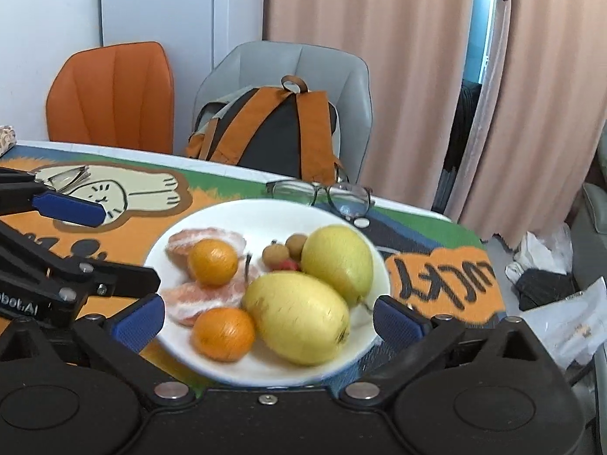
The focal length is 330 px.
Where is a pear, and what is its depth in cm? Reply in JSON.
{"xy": [300, 317], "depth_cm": 19.6}
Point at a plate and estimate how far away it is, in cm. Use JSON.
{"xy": [264, 220], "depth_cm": 33.4}
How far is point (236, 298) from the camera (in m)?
0.24
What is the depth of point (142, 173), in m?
0.47
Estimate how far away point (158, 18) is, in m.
0.93
